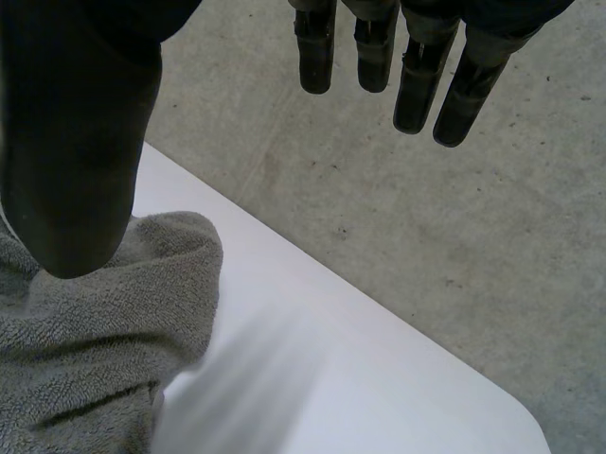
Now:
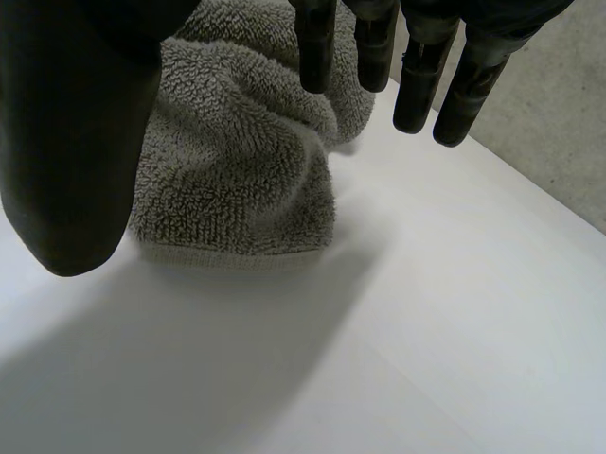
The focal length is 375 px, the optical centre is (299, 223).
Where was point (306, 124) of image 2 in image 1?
[131, 392]
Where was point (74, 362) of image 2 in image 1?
out of view
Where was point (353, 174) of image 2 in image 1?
[197, 394]
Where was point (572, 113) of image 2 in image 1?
[417, 261]
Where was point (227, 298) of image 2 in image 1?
out of view
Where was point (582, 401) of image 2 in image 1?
out of view
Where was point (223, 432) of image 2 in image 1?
out of view
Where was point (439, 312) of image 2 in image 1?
out of view
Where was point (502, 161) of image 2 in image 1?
[371, 299]
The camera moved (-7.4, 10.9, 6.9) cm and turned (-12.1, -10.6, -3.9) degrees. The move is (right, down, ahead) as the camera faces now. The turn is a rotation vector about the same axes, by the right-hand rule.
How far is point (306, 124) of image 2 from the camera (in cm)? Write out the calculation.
Same point in image 1: (131, 392)
Lens distortion: small
Corrected for the turn = (131, 392) rotated by (12.1, 10.6, 3.9) degrees = (209, 289)
Disparity in y = 289 - 124 = 165 px
Pixels from centre = 289 - 223 = 66 px
Depth = (focal length · move down - pixels from centre · move ahead) / disparity = (375 · 10.9 - 66 · 6.9) / 165 = (4087.5 - 455.4) / 165 = 3632.1 / 165 = 22.0 cm
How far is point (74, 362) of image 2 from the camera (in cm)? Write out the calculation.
Same point in image 1: out of view, so can't triangulate
Depth ≈ 11.3 cm
